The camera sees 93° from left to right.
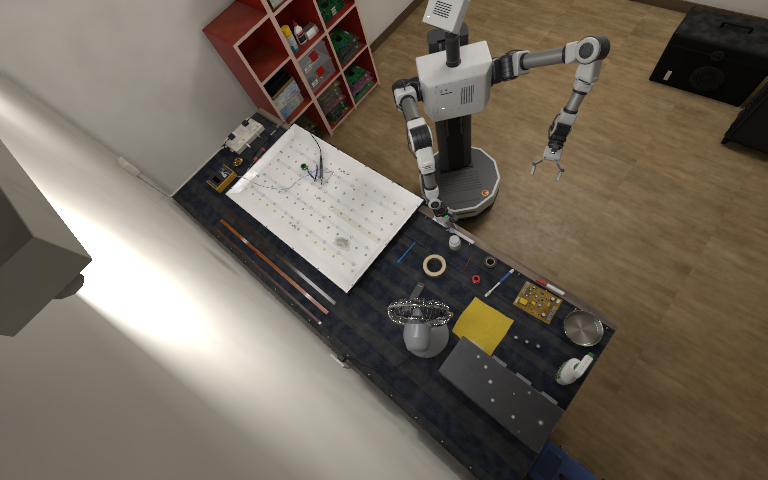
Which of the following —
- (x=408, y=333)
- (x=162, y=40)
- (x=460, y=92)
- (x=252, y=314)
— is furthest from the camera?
(x=162, y=40)

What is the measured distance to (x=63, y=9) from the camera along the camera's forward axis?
1852 mm

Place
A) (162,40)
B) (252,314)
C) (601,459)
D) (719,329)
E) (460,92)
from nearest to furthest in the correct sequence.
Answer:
(252,314)
(460,92)
(601,459)
(719,329)
(162,40)

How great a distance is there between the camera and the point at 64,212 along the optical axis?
2.390 feet

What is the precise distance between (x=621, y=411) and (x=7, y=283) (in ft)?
8.379

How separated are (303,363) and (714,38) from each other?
322.8 cm

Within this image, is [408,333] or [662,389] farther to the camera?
[662,389]

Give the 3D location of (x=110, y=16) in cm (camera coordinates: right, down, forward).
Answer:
(-150.9, -123.3, 200.5)

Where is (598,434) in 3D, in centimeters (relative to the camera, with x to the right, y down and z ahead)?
(118.1, 107.1, 200.1)

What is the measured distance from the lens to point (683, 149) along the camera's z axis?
256.4 cm

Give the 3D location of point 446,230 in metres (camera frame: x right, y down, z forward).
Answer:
(0.323, -0.049, 1.876)

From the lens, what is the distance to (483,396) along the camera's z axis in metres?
1.260

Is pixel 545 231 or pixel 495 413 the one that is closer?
pixel 495 413

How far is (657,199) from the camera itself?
8.068 ft

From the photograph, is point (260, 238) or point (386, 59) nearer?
point (260, 238)

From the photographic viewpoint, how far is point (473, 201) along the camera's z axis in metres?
2.467

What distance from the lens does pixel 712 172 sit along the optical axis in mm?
2454

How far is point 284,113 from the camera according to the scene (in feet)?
9.430

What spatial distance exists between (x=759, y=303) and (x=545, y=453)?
60.39 inches

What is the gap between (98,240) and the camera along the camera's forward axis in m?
0.730

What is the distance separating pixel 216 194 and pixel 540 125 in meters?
2.470

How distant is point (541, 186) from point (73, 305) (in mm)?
2754

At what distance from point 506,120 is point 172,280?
9.264ft
